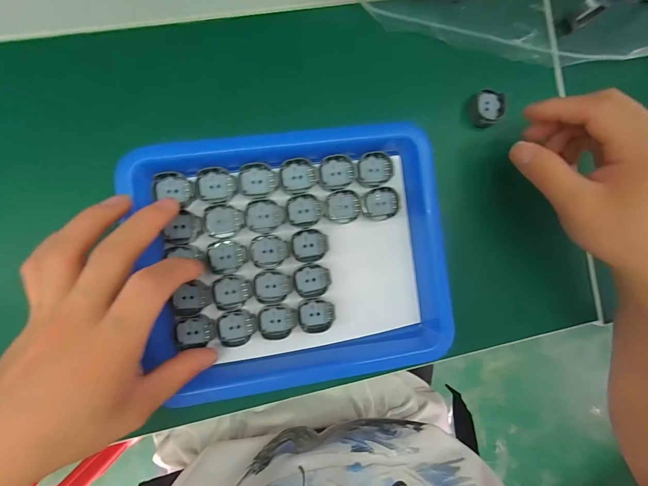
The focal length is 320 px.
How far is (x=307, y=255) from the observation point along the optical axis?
238 millimetres

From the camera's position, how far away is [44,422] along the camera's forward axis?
0.487ft

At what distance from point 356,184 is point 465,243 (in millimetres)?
124

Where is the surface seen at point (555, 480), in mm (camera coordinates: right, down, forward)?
(756, 775, 1036)

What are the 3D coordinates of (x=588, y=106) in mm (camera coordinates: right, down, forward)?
(161, -83, 193)

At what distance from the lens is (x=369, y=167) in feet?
0.794

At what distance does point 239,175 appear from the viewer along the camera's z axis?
9.04 inches

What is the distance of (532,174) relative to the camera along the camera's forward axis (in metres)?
0.219

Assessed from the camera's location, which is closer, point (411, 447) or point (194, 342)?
point (194, 342)

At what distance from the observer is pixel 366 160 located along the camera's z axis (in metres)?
0.242

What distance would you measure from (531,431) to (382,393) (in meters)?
1.063

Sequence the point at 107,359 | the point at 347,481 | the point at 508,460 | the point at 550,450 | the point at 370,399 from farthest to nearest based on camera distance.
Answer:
1. the point at 508,460
2. the point at 550,450
3. the point at 370,399
4. the point at 347,481
5. the point at 107,359

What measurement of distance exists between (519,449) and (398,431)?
1.184 metres

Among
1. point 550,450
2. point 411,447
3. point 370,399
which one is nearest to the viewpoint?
point 411,447

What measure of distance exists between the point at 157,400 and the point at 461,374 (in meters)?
1.097

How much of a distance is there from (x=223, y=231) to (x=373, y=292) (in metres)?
0.126

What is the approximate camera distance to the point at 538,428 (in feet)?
3.395

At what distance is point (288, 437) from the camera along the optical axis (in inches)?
10.24

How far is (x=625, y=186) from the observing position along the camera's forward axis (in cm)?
18.1

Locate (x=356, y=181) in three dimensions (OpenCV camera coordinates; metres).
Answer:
(0.025, -0.047, 0.241)

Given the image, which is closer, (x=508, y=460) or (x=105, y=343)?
(x=105, y=343)

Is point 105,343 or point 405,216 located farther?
point 405,216

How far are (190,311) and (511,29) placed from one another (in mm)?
345
